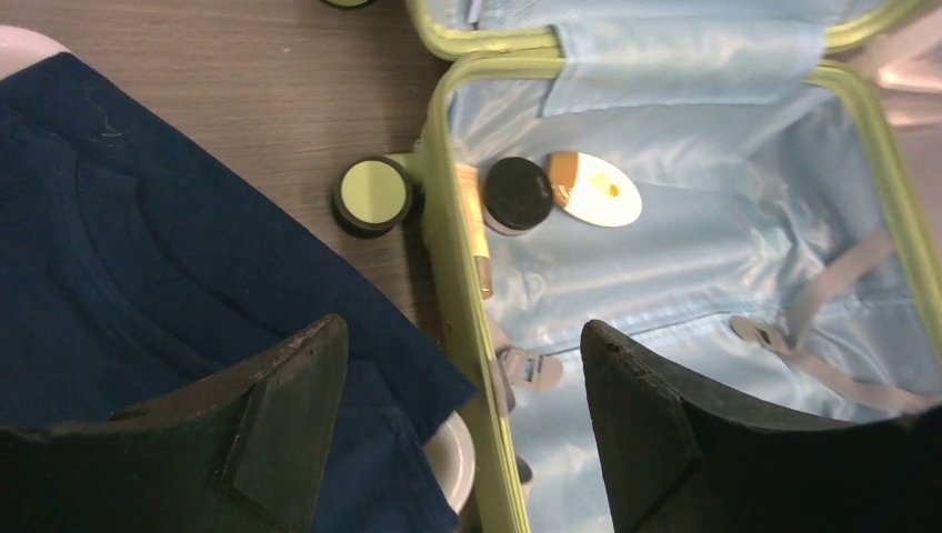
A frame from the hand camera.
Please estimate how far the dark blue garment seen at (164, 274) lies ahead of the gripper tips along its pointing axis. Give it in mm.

53mm.

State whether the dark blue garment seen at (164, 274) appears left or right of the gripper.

Left.

